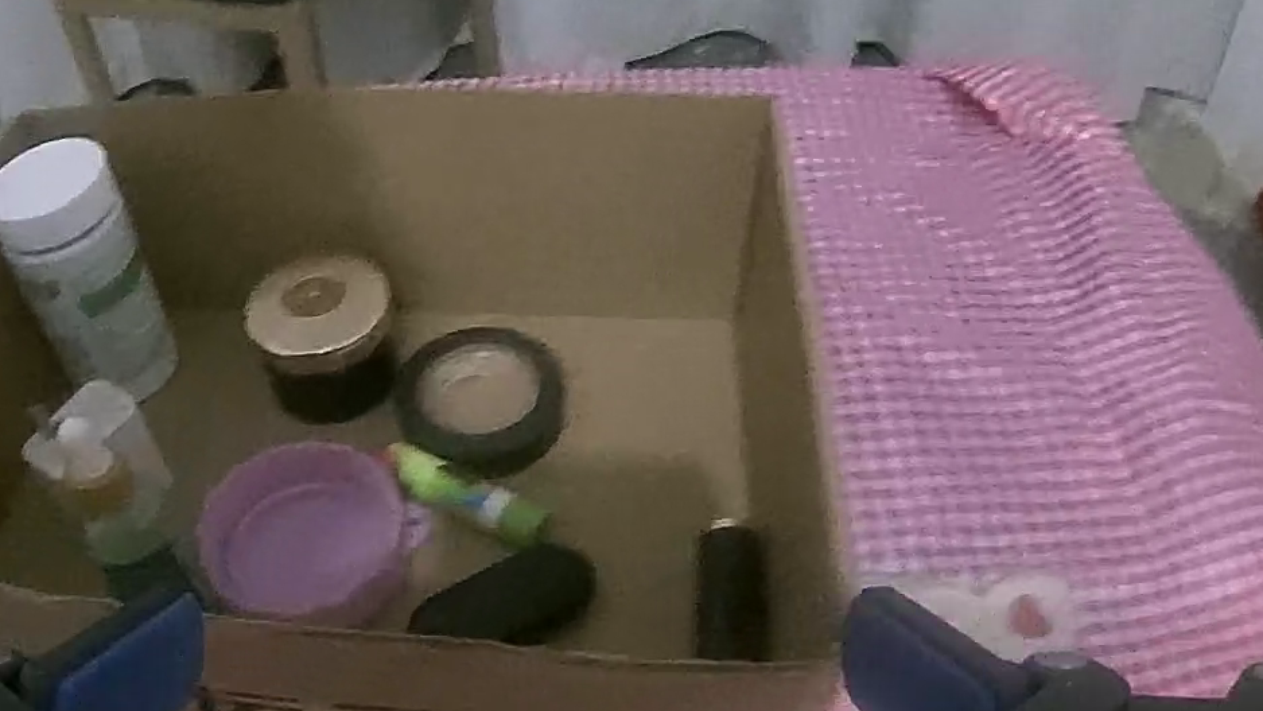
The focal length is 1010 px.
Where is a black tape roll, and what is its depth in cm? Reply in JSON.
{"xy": [509, 446], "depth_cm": 36.8}
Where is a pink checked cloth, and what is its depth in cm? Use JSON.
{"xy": [1048, 385], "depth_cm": 39.2}
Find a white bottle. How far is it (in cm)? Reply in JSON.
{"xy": [61, 221], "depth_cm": 34.1}
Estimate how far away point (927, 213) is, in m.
0.47
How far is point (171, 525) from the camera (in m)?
0.37
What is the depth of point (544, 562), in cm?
32.4
